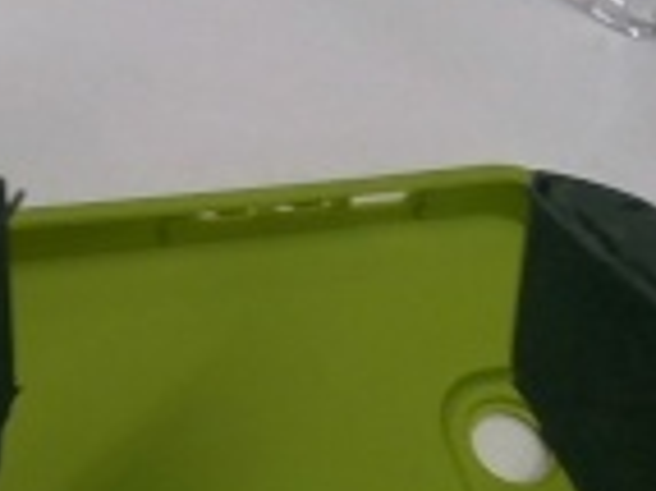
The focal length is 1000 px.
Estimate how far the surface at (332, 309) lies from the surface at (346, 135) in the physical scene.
around 4.4 cm
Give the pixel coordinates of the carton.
not in frame
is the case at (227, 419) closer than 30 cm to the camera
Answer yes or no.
yes
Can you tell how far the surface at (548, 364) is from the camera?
around 10.1 cm
